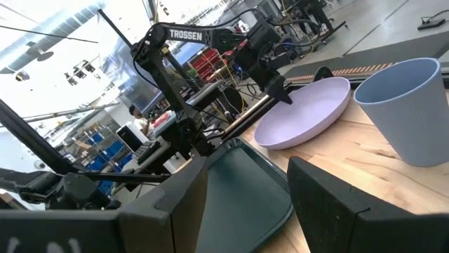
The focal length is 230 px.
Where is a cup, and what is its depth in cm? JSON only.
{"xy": [400, 97], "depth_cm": 22.6}
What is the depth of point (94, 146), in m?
4.24
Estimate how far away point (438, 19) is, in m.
2.59
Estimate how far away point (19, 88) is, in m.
3.68
